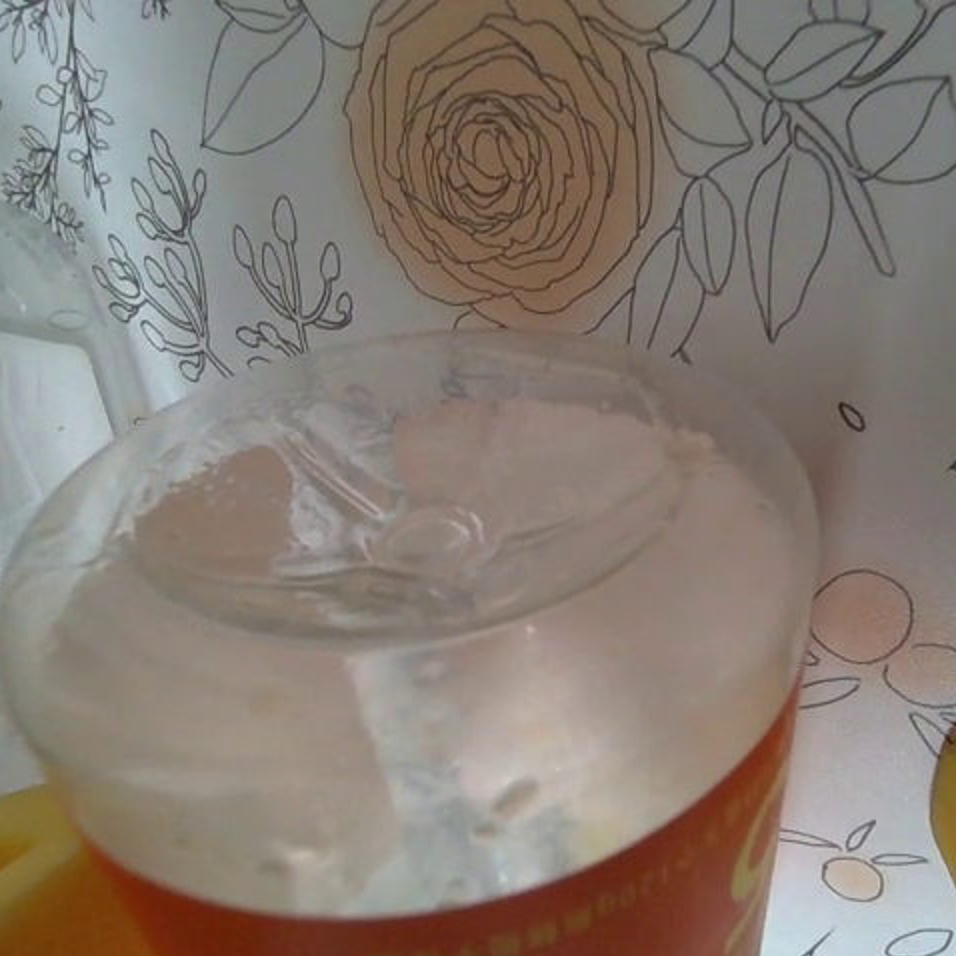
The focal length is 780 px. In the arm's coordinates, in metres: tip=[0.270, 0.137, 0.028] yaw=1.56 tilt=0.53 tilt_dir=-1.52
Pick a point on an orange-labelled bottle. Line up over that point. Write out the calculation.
Orange-labelled bottle: at (411, 641)
Going straight down, the gripper lands at: (644, 696)
Offset right in the image ≈ -0.013 m
Offset up in the image ≈ 0.024 m
Image right, in the arm's axes = (cos(yaw), sin(yaw)) = (cos(1.56), sin(1.56)) = (0.011, 1.000)
Image up, in the arm's axes = (-sin(yaw), cos(yaw)) = (-1.000, 0.011)
Move = offset right × image right + offset up × image up = -0.013 × (0.011, 1.000) + 0.024 × (-1.000, 0.011) = (-0.024, -0.013) m
New position = tip + move = (0.270, 0.137) + (-0.024, -0.013) = (0.246, 0.124) m
Length of the move = √((-0.024)² + (-0.013)²) = 0.027 m
Already lined up (within 0.02 m)? 0.027 ≥ 0.02, so no
